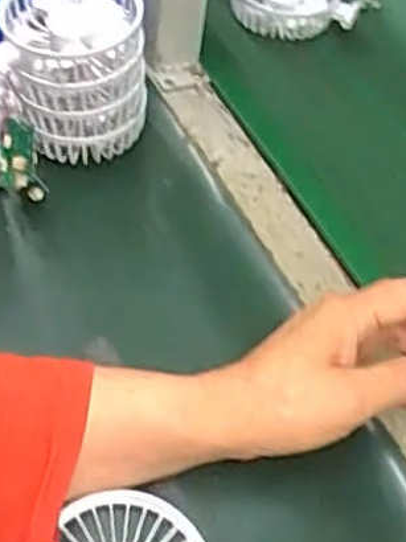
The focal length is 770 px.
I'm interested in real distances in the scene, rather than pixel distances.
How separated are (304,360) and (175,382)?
6.5 centimetres

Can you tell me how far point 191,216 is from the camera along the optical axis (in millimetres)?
523

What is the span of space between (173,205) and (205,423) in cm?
18.8

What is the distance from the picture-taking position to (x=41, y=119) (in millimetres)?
508

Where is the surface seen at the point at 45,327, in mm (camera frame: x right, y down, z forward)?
(-98, 35, 481)

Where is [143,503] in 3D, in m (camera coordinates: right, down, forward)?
(-0.031, 0.116, 0.403)

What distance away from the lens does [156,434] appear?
381mm

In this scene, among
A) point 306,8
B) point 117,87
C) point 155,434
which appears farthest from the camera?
point 306,8

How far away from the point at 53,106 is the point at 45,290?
4.78 inches

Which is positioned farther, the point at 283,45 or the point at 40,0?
the point at 283,45

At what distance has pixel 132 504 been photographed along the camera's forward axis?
40.3 centimetres

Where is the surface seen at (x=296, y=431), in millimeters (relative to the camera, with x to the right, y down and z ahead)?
(44, 75, 381)

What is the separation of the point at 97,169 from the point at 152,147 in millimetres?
44

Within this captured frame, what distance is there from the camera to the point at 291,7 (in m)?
0.64

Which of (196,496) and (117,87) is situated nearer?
(196,496)

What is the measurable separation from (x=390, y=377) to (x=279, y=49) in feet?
1.16

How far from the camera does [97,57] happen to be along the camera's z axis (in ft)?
1.58

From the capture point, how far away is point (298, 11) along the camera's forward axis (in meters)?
0.64

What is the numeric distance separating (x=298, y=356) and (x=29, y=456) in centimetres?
13.6

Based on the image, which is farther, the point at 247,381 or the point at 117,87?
the point at 117,87

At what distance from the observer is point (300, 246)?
51.3 centimetres

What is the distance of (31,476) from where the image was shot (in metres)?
0.35

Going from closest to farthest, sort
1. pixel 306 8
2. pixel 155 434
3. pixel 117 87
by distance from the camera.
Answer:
pixel 155 434, pixel 117 87, pixel 306 8
